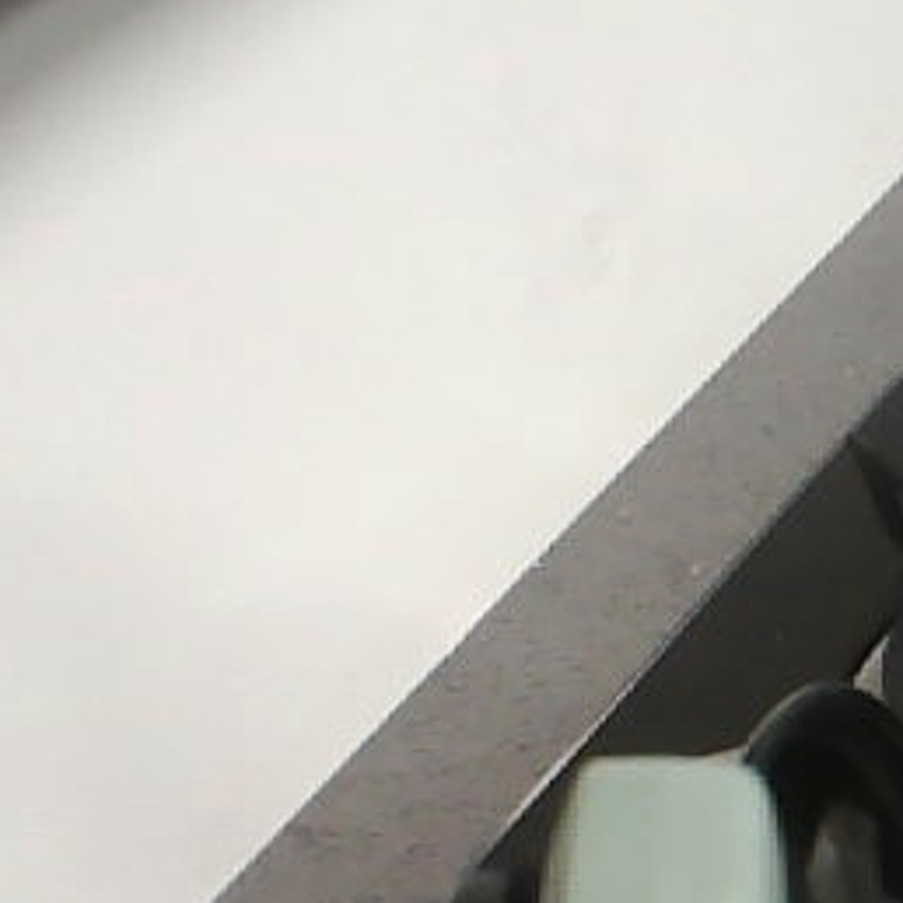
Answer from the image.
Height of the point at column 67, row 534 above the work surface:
151 mm
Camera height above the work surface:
379 mm
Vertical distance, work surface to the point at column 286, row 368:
146 mm
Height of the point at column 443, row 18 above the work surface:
209 mm
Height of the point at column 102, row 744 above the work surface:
83 mm
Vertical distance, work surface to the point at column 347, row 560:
69 mm
